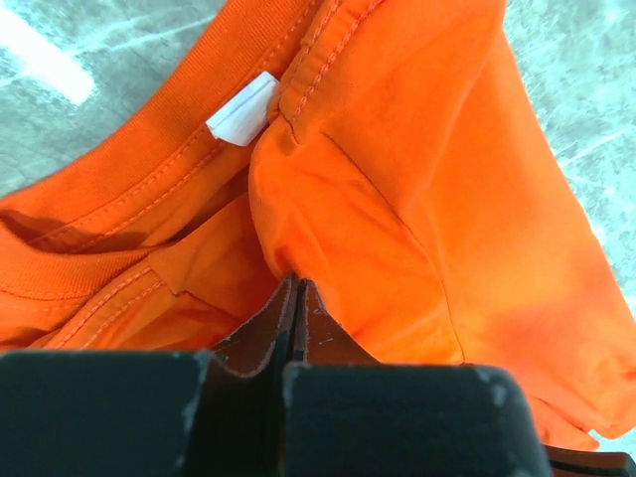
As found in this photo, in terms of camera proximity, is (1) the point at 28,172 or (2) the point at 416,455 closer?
(2) the point at 416,455

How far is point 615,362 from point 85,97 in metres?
0.466

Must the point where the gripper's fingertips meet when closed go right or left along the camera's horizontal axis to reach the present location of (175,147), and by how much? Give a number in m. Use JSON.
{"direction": "left", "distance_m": 0.044}

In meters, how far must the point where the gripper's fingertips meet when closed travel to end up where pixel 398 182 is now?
0.057

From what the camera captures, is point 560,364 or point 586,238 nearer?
point 586,238

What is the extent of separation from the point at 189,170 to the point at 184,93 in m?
0.026

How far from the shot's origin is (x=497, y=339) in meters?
0.262

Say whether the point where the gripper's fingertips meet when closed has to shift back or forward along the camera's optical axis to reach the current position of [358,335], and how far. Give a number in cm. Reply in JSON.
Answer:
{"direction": "forward", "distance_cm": 5.7}

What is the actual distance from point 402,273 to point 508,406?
0.550 ft

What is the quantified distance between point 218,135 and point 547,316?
0.258 meters

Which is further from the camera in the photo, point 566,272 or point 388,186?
point 566,272

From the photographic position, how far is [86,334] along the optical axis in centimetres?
14.1

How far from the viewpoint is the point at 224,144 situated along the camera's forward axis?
13.8cm

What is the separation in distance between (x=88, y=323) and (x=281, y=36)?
0.121 meters

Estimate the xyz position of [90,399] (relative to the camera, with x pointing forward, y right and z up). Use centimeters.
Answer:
(3.2, -1.9, -1.3)

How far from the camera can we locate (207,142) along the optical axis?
0.137m

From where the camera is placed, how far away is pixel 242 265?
0.541 ft

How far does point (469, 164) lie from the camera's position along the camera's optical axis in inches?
6.86

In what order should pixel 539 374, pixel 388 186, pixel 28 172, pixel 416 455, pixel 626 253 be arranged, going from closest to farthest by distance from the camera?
pixel 416 455, pixel 28 172, pixel 388 186, pixel 626 253, pixel 539 374

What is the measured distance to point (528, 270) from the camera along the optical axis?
0.759ft

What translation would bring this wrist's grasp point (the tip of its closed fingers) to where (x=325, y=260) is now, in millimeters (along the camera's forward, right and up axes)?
(24, 10, 9)

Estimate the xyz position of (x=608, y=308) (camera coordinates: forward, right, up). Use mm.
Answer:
(306, 232, -54)

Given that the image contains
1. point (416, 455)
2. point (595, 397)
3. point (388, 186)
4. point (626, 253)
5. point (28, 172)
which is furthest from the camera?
point (595, 397)

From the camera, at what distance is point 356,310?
0.200 metres

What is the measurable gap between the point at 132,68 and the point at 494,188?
160mm

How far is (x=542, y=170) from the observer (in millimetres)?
191

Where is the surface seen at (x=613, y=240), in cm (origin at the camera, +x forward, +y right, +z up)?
(27.6, 21.4, 0.0)
